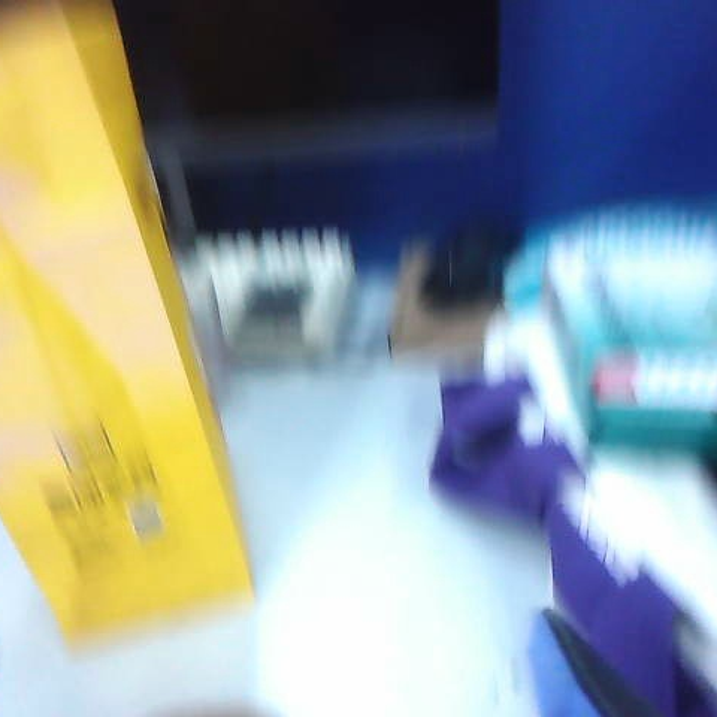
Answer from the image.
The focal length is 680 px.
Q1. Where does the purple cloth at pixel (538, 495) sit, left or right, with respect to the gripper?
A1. right

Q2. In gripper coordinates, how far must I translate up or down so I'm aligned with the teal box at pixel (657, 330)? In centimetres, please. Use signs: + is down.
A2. 8.4

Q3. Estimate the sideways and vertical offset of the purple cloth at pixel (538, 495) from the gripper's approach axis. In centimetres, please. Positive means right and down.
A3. 10.8, 14.4

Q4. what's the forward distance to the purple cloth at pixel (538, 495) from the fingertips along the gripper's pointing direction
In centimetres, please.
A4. 18.2

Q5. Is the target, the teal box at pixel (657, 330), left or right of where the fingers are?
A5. right

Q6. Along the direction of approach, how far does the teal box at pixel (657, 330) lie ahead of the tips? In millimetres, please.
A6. 236

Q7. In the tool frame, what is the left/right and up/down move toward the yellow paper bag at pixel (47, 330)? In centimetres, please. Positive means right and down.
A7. -9.7, 4.3

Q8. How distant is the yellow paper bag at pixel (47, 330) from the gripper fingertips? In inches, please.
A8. 7.5

